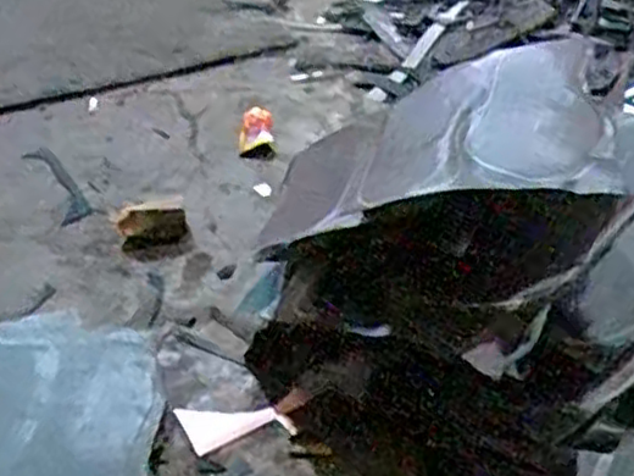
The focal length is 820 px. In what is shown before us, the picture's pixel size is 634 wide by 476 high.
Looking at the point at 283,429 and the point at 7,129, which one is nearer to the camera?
the point at 283,429

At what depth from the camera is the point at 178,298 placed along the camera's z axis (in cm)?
90.0

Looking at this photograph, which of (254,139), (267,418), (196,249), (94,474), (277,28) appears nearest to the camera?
(94,474)

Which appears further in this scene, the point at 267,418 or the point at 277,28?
the point at 277,28

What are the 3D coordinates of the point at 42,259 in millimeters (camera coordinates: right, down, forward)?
(-314, 24, 928)

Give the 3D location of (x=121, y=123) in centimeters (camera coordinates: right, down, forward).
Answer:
(-27.9, -16.2, 116.3)

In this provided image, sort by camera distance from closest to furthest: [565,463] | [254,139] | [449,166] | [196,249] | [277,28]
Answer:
[449,166] < [565,463] < [196,249] < [254,139] < [277,28]

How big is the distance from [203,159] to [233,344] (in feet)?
1.078

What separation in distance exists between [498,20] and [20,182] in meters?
0.735

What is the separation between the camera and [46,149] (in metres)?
1.105

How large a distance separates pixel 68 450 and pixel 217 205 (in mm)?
389

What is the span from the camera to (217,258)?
0.957 metres

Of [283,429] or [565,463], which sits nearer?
[565,463]

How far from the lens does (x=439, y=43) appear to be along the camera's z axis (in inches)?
49.17

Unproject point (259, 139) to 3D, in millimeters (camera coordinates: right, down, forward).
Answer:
(-77, -130, 1084)

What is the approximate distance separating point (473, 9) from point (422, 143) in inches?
29.43

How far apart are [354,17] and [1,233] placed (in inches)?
26.54

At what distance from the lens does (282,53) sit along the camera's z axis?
1.280 meters

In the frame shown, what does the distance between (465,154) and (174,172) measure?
596 mm

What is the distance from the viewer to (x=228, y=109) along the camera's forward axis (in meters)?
1.167

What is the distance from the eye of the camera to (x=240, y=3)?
1.363 metres

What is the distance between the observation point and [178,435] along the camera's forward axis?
30.15 inches

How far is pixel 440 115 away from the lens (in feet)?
2.108
